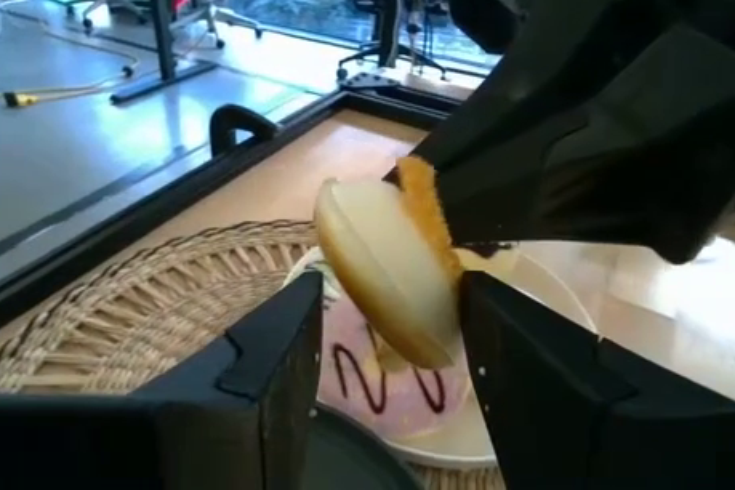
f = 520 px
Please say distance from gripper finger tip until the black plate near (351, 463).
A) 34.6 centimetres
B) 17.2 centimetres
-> B)
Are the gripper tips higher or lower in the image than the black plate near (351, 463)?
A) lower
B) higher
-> B)
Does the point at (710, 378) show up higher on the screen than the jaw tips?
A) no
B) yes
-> A)
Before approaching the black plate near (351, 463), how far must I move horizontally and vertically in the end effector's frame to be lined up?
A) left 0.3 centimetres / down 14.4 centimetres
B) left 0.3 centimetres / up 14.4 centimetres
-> A)
